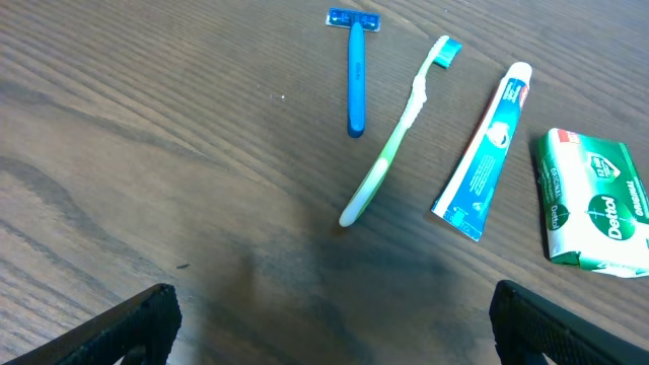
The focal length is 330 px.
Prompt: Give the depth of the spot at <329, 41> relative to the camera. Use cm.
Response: about 25.3cm

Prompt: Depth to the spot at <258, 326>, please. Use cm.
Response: about 16.0cm

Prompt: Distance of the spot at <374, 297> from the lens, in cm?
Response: about 17.4cm

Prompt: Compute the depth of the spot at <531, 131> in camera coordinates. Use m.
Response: about 0.243m

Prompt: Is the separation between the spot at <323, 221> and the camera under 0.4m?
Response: yep

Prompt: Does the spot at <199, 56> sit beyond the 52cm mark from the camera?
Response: nope

